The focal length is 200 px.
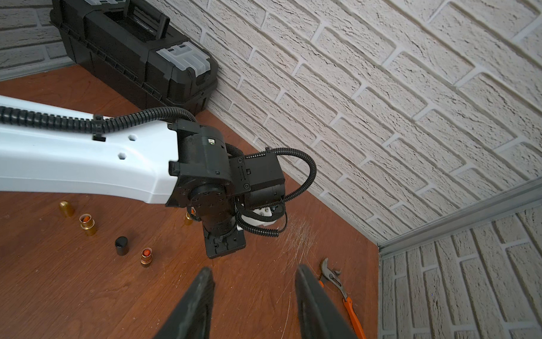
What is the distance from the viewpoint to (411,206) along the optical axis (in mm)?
643

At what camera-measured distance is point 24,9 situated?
0.454 m

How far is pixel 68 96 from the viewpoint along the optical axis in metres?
0.485

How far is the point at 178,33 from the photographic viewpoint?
55.9 cm

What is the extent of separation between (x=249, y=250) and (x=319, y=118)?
0.399 meters

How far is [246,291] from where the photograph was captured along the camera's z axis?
1.472 feet

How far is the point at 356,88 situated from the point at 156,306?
62.9 centimetres

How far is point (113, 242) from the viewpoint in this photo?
14.81 inches

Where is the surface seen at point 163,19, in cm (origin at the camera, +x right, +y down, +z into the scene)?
(-27.9, -36.2, 48.9)

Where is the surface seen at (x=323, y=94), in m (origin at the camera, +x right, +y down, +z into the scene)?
(0.143, -0.195, 0.562)

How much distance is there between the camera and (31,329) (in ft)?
0.906

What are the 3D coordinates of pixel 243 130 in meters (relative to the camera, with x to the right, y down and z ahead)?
(-0.106, -0.135, 0.732)

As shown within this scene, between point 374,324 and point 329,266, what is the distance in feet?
0.550

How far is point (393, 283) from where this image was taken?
657mm

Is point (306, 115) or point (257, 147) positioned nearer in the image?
point (306, 115)

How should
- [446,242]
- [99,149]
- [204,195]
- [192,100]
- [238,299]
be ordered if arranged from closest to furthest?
[99,149]
[204,195]
[238,299]
[192,100]
[446,242]

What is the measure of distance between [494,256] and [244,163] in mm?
617

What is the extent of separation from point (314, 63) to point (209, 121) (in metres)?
0.374

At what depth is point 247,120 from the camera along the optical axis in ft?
2.310

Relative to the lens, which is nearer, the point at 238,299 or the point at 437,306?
the point at 238,299

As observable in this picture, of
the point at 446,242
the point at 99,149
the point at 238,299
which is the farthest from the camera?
the point at 446,242

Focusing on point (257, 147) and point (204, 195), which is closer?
point (204, 195)

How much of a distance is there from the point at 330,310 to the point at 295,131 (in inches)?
24.11
